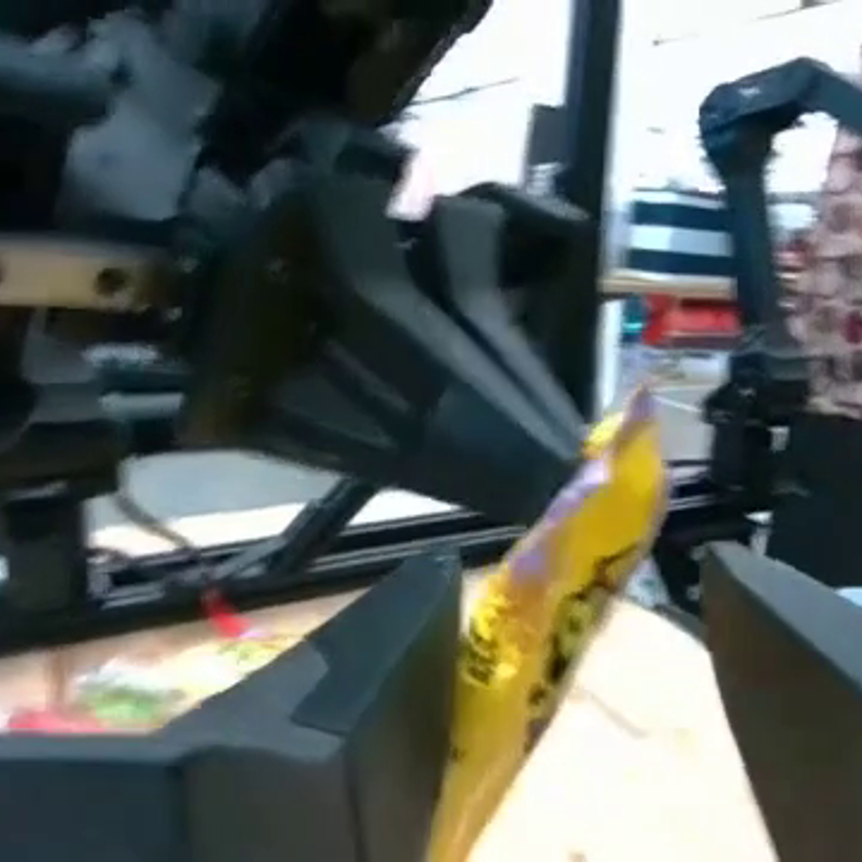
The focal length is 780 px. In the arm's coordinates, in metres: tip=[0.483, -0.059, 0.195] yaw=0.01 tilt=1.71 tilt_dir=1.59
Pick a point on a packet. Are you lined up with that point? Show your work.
Packet: pixel (556, 599)
Going straight down, the gripper lands at: (586, 573)
Gap right in the picture ~ -0.004 m
Gap up in the picture ~ -0.007 m
Picture right, in the arm's axes = (cos(yaw), sin(yaw)) = (cos(0.01), sin(0.01)) = (1.000, 0.010)
Picture up, in the arm's axes = (-sin(yaw), cos(yaw)) = (-0.010, 1.000)
Move = gap right * picture right + gap up * picture up = -0.004 * (1.000, 0.010) + (-0.007) * (-0.010, 1.000) = (-0.004, -0.007) m
New position = tip + move = (0.483, -0.059) + (-0.004, -0.007) = (0.479, -0.066) m
Length of the move = sqrt((-0.004)**2 + (-0.007)**2) = 0.008 m
Lined up (within 0.02 m)? 0.008 < 0.02, so yes
